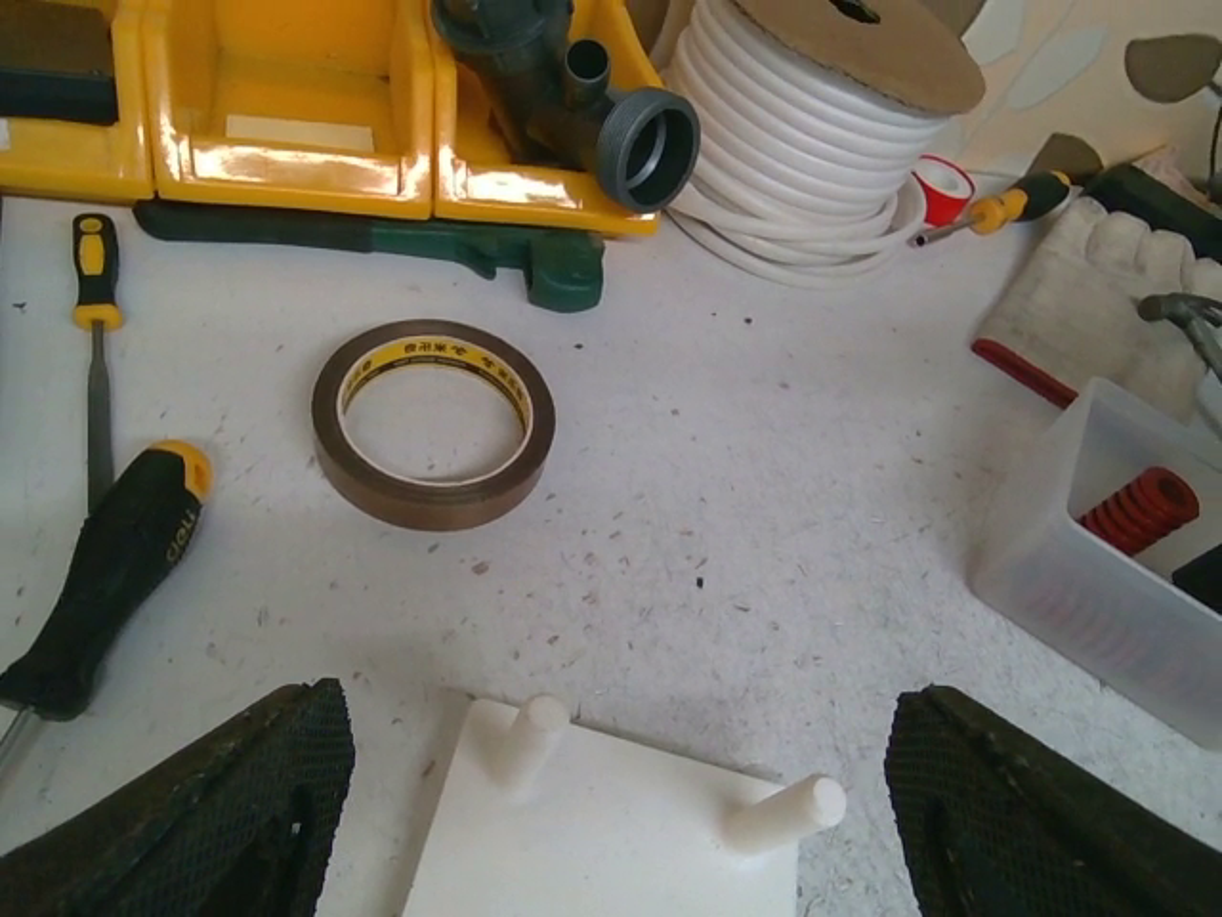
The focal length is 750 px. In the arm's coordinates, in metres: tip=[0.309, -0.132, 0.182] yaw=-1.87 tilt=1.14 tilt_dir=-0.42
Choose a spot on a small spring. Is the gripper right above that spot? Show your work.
Small spring: pixel (1156, 501)
Where the gripper would land: below the image
Error right in the image ≈ 0.283 m
Error up in the image ≈ 0.170 m
Image right, in the arm's axes = (cos(yaw), sin(yaw)) = (cos(-1.87), sin(-1.87)) = (-0.295, -0.956)
Image up, in the arm's axes = (-sin(yaw), cos(yaw)) = (0.956, -0.295)
Move = error right × image right + error up × image up = 0.283 × (-0.295, -0.956) + 0.170 × (0.956, -0.295) = (0.079, -0.321) m
New position = tip + move = (0.309, -0.132) + (0.079, -0.321) = (0.388, -0.453) m
Distance to move = √(0.079² + (-0.321)²) = 0.331 m
Lined up (within 0.02 m)? 0.331 ≥ 0.02, so no
